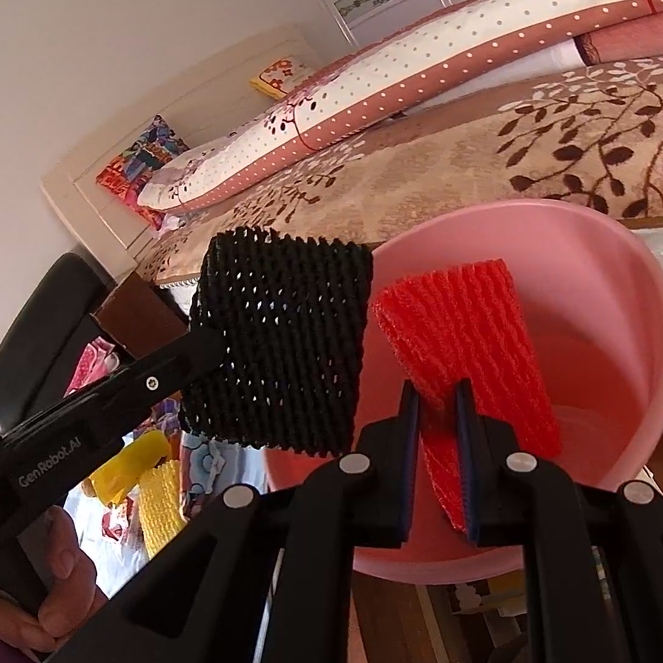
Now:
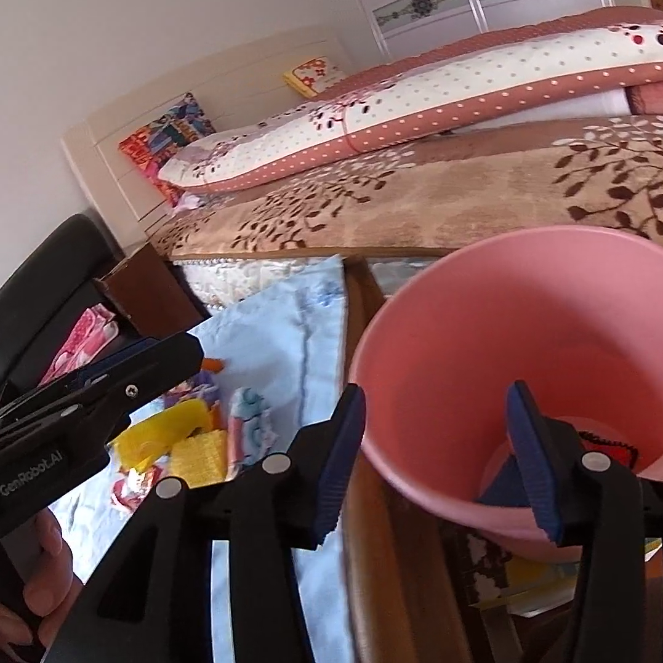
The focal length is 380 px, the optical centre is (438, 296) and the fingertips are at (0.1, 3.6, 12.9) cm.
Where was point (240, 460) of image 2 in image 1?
[188, 489]
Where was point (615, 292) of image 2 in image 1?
[558, 268]
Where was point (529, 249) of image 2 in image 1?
[458, 233]
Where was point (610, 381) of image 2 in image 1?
[579, 366]
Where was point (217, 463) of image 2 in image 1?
[173, 492]
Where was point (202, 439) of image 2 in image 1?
[161, 469]
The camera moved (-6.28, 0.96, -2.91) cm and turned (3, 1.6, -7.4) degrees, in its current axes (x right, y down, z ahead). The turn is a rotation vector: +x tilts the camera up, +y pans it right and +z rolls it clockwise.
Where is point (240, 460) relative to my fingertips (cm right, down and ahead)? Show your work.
Same point in image 1: (188, 489)
Lens distortion: too large to triangulate
Estimated depth ≈ 21.3 cm
Right of the camera ≈ -13.3 cm
Down from the camera ≈ 11.0 cm
From the fingertips = (right, down, depth) − fingertips = (-13.3, 11.0, 21.3) − (0.1, 3.6, 12.9) = (-13.4, 7.4, 8.4) cm
Would the fingertips close on that exact spot? no
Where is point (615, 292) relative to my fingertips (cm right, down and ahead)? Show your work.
Same point in image 1: (558, 268)
Lens distortion: too large to triangulate
Estimated depth ≈ 27.3 cm
Right of the camera ≈ 13.8 cm
Down from the camera ≈ -0.4 cm
From the fingertips = (right, down, depth) − fingertips = (13.8, -0.4, 27.3) − (0.1, 3.6, 12.9) = (13.7, -4.0, 14.4) cm
Would the fingertips close on that exact spot? no
